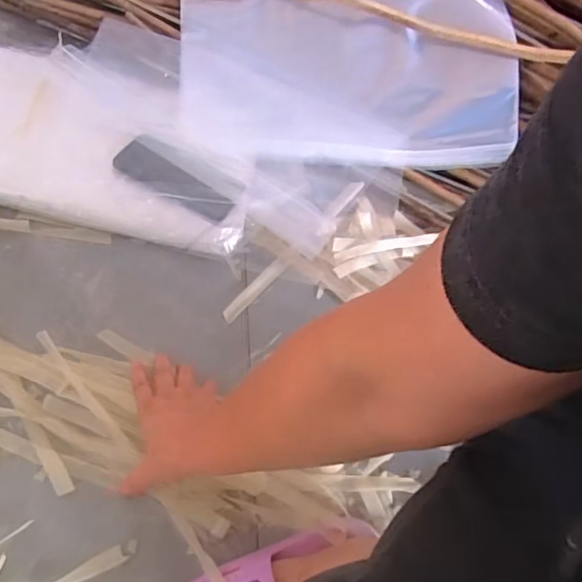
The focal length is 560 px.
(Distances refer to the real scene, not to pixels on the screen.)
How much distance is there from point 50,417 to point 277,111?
492mm

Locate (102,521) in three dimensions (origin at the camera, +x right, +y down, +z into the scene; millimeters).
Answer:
(-189, 229, 546)

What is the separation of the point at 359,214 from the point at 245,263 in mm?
169

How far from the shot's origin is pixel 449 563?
0.24 meters

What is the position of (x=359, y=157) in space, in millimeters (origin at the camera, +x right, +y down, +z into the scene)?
(88, -182, 776)

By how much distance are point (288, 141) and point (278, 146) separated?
1.6cm

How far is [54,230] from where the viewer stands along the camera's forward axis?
668mm

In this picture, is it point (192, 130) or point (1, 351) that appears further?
point (192, 130)

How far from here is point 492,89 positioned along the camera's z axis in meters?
0.77

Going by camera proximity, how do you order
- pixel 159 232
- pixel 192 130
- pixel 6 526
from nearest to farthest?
pixel 6 526
pixel 159 232
pixel 192 130

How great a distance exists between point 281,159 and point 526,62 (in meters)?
0.32

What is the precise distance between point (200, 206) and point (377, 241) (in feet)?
0.77

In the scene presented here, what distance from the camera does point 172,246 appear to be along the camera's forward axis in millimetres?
693

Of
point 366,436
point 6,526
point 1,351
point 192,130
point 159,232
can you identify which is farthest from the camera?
point 192,130

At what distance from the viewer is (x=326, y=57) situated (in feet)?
2.60

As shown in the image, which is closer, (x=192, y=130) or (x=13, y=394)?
(x=13, y=394)

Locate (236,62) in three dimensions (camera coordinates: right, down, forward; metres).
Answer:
(-0.079, -0.325, 0.780)

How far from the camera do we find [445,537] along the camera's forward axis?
0.824 feet

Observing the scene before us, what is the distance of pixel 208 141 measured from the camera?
0.73 meters

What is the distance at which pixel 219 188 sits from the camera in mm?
685

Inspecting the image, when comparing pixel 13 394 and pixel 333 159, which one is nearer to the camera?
pixel 13 394

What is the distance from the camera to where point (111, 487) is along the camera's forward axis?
1.836 ft

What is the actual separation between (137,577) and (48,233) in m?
0.40
